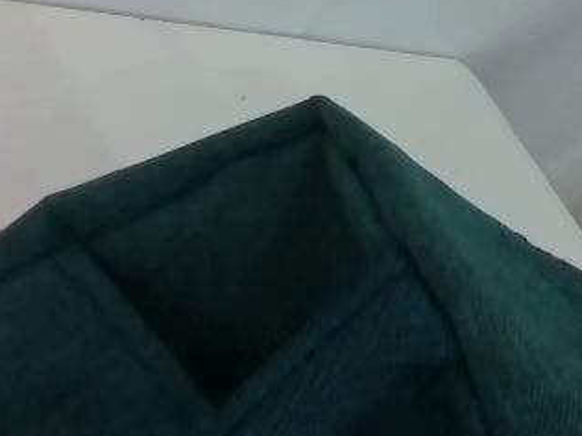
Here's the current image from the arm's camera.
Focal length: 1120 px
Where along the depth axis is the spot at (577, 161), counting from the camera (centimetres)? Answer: 123.0
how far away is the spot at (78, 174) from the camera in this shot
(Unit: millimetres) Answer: 431
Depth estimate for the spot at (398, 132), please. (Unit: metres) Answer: 0.678
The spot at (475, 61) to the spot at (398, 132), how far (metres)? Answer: 0.178
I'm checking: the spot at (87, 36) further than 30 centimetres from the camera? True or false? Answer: True.
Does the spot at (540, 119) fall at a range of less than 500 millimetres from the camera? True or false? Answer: False.
